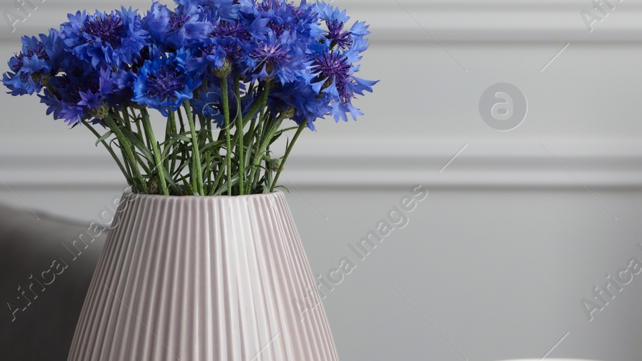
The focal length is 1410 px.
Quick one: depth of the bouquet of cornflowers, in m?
0.74 metres.
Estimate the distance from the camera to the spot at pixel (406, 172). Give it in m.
1.57 metres.
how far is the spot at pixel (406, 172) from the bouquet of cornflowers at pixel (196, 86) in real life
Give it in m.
0.84 metres.
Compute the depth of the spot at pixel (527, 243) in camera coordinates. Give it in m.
1.59 metres.
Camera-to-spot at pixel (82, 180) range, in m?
1.58 metres.
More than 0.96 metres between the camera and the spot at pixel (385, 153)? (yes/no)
Yes.
